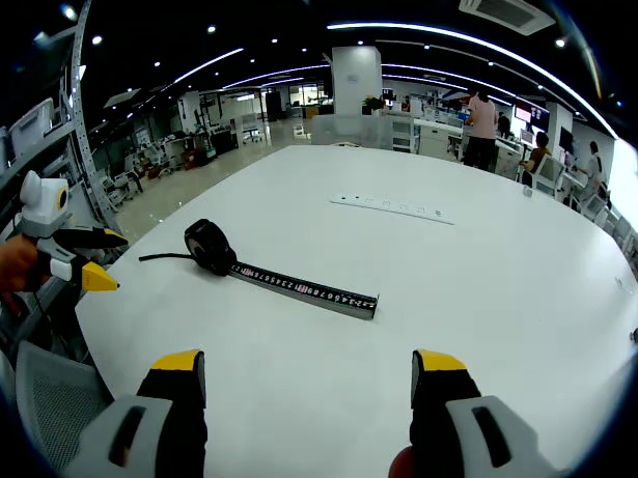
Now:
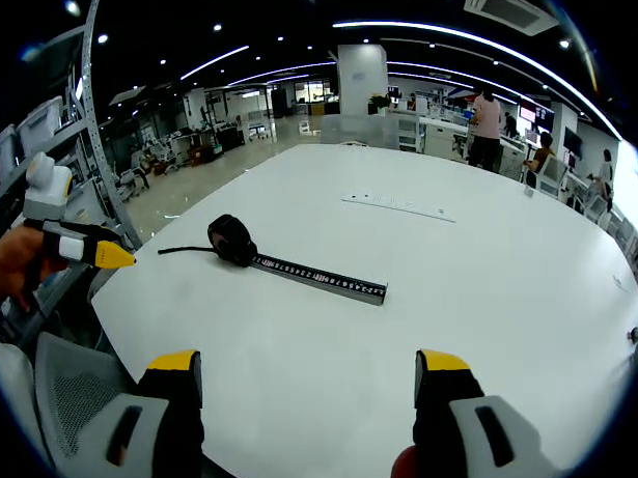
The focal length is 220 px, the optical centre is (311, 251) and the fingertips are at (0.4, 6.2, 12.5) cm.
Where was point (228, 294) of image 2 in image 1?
[207, 305]
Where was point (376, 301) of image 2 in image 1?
[365, 315]
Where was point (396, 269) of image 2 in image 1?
[389, 277]
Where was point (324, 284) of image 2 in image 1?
[307, 296]
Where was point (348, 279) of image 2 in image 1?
[333, 290]
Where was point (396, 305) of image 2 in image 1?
[388, 318]
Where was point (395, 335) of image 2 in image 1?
[388, 349]
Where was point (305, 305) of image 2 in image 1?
[289, 318]
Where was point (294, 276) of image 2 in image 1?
[274, 287]
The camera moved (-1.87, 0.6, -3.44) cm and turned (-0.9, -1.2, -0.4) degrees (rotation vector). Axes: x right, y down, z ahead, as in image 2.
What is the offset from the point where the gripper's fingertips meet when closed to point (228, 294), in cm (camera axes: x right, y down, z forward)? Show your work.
Match in image 1: (207, 305)
Lens distortion: too large to triangulate
Depth ≈ 33.4 cm
Right of the camera ≈ -13.4 cm
Down from the camera ≈ 7.1 cm
Offset = (right, down, depth) − fingertips = (-13.4, 7.1, 33.4) − (0.4, 6.2, 12.5) = (-13.8, 0.9, 20.9) cm
Is that point where the fingertips would close? no
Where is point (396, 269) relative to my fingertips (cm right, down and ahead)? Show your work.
Match in image 1: (389, 277)
Lens distortion: small
Corrected for the turn = (389, 277) rotated by (0.9, 1.2, 0.4) degrees = (394, 274)
Parallax in y = 274 − 269 = 5 px, too small to triangulate
Depth ≈ 34.6 cm
Right of the camera ≈ 14.2 cm
Down from the camera ≈ 2.9 cm
Offset = (right, down, depth) − fingertips = (14.2, 2.9, 34.6) − (0.4, 6.2, 12.5) = (13.8, -3.3, 22.1) cm
Is that point where the fingertips would close? no
